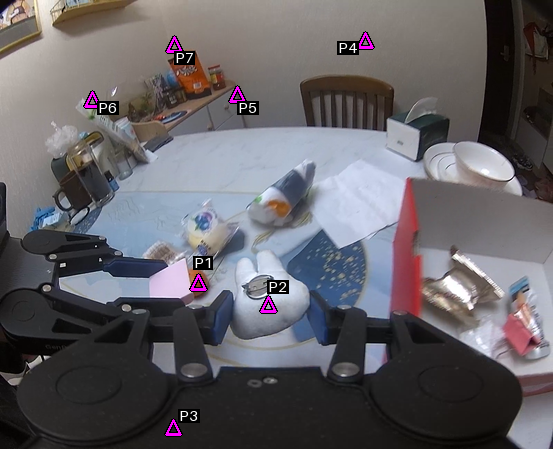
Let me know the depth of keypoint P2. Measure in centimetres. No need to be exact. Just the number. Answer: 13
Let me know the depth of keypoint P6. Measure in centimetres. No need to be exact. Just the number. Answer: 77
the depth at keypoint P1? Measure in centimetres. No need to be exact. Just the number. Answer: 31
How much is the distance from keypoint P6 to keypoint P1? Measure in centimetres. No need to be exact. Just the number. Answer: 101
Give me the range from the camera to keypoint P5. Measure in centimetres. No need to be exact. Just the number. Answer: 125
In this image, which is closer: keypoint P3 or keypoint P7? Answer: keypoint P3
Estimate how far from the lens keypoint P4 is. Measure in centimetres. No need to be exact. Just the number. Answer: 85
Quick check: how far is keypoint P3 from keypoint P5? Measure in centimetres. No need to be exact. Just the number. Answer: 146
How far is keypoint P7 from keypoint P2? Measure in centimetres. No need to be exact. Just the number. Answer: 157
